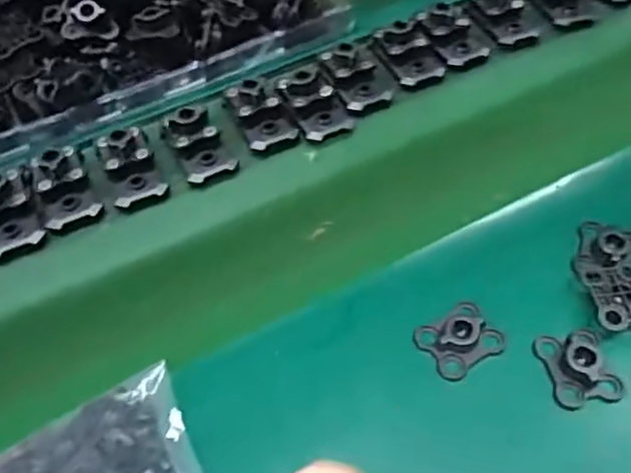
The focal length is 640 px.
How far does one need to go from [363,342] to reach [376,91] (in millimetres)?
282

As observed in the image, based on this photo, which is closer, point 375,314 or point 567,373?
point 567,373

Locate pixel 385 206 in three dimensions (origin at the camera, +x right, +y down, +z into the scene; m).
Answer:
(0.066, -0.028, 0.604)

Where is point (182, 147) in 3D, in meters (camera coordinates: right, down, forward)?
(-0.133, -0.089, 0.641)

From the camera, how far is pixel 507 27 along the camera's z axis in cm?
74.4

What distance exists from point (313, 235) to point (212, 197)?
0.110m

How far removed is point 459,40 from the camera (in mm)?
739

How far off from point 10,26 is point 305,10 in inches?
12.94

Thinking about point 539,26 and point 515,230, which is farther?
point 539,26

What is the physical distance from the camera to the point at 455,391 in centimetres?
55.1

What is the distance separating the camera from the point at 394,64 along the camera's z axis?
0.719 meters

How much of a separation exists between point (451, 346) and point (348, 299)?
0.111 meters

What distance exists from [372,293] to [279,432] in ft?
0.479

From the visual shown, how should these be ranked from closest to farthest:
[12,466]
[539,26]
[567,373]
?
[12,466], [567,373], [539,26]

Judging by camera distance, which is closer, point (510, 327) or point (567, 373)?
point (567, 373)

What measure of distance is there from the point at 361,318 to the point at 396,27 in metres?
0.349

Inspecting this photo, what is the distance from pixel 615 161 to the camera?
0.580 meters

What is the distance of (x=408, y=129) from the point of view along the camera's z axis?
2.158 ft

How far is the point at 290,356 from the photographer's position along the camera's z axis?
0.563 metres

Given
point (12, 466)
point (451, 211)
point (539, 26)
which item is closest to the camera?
point (12, 466)

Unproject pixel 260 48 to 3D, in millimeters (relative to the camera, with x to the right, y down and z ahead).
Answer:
(-63, -216, 738)

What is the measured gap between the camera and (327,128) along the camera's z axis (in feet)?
2.180

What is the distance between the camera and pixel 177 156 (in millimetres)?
650
